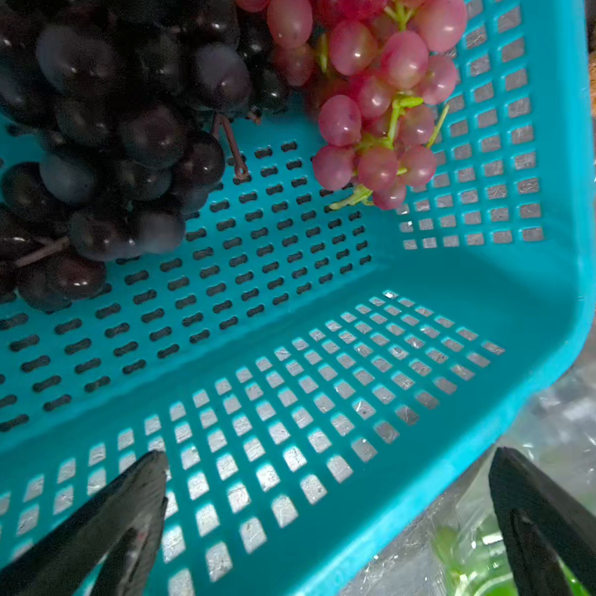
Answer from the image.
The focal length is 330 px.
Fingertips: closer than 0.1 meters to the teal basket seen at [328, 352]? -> Yes.
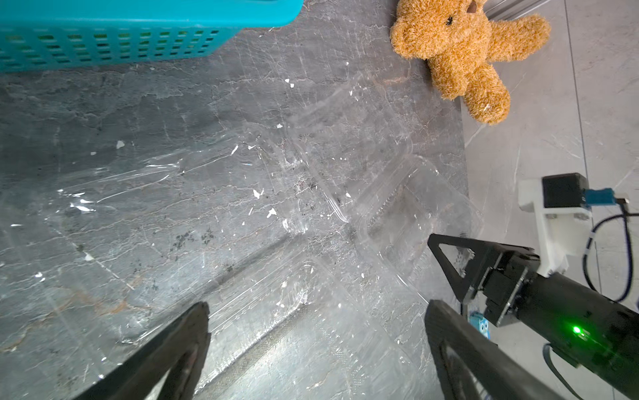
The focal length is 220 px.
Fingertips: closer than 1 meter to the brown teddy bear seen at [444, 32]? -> Yes.
